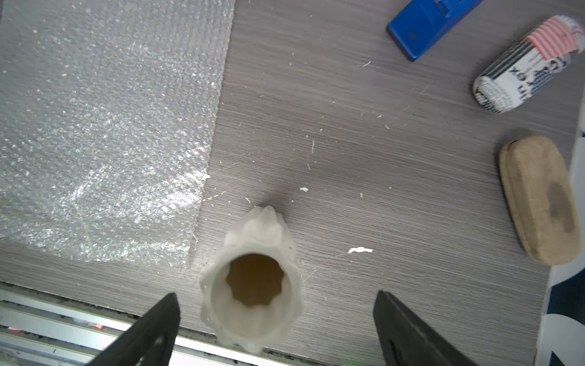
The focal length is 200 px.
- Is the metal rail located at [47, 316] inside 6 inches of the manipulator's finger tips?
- no
